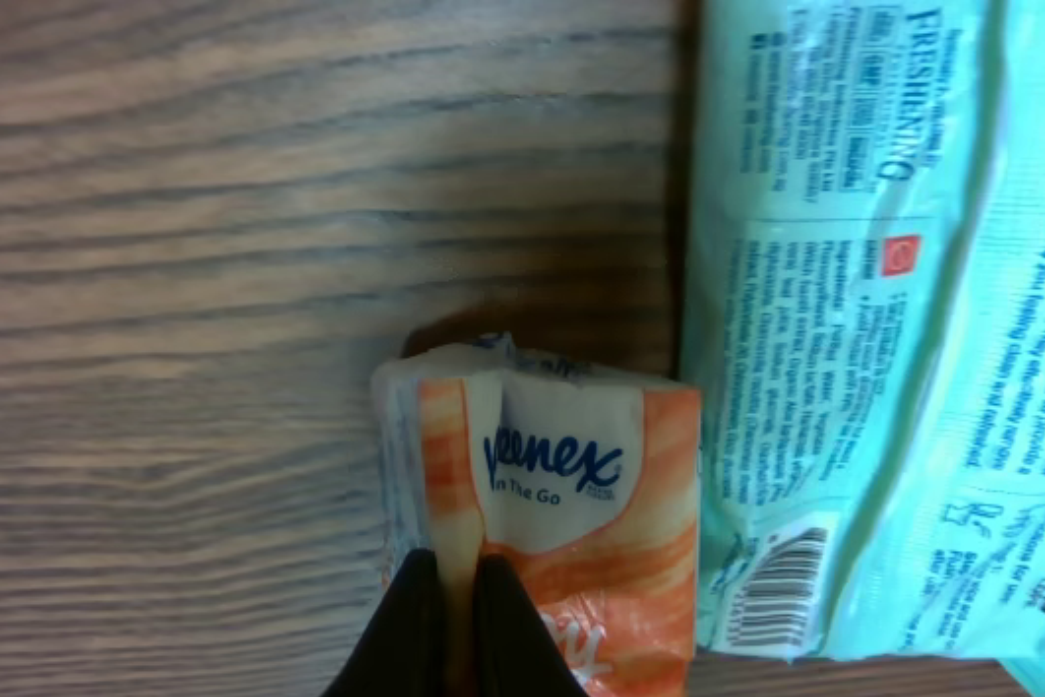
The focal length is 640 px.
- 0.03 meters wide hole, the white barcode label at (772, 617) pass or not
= Yes
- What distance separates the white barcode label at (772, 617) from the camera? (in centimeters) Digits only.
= 11
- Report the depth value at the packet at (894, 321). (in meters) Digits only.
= 0.09
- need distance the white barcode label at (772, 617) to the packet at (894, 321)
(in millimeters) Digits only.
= 54
